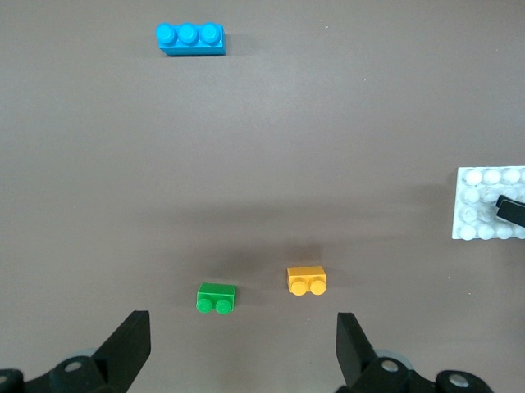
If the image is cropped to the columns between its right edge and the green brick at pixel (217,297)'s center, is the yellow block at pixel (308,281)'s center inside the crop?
yes
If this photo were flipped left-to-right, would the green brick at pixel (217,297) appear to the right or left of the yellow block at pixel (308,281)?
right
